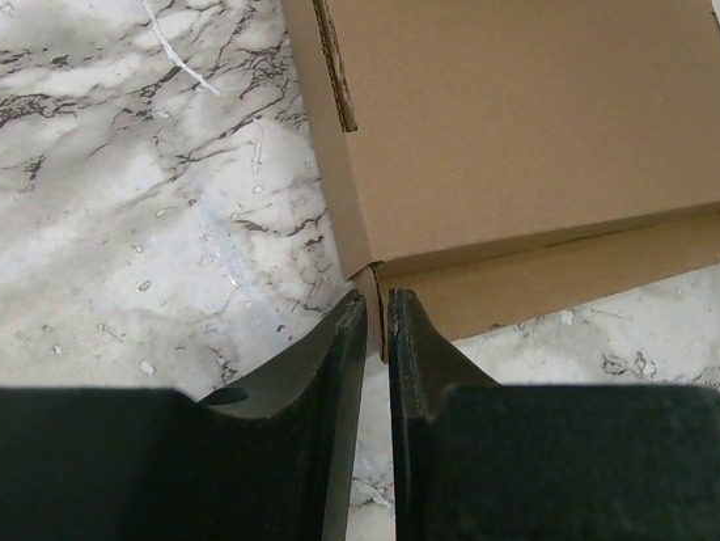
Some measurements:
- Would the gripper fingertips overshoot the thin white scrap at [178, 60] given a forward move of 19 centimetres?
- yes
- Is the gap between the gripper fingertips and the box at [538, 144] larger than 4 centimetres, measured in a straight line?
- yes
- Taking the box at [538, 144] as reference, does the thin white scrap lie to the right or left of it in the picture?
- left
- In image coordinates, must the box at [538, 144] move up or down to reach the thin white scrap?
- up
